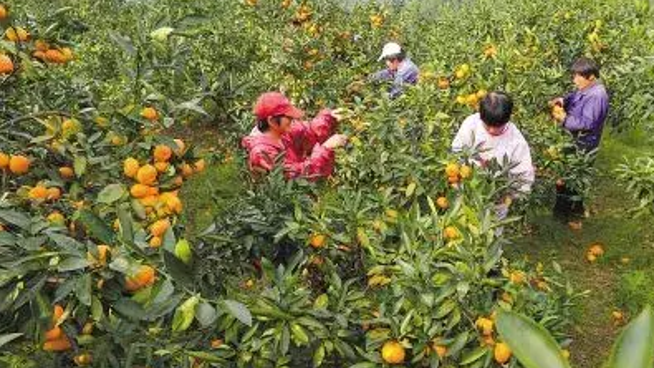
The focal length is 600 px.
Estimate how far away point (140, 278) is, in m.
1.417
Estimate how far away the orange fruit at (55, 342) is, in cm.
168.2
